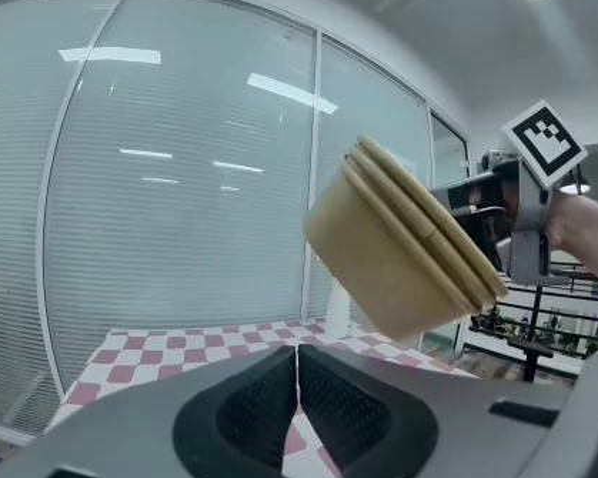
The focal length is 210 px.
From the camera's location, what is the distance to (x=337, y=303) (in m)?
0.804

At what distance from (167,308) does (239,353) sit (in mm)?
342

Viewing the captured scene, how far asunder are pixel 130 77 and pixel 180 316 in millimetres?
993

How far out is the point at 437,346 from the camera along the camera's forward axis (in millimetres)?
2006

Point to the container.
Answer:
(403, 248)

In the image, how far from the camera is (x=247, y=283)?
87.5cm

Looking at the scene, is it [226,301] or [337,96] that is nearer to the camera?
[226,301]

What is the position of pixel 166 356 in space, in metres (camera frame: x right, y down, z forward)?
(-0.393, 0.354, 0.534)

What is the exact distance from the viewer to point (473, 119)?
198.6 centimetres

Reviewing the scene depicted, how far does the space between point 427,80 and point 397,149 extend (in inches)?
40.14

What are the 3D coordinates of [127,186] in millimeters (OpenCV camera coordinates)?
(-625, -191, 644)

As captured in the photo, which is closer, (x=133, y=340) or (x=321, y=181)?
(x=133, y=340)

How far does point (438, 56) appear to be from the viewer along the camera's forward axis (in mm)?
1638

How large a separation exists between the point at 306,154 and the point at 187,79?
63.2 cm

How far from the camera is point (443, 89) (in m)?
1.665

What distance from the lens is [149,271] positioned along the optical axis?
694 millimetres

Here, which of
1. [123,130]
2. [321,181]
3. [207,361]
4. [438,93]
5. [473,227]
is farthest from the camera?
[438,93]

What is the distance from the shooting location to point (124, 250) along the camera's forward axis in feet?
2.131
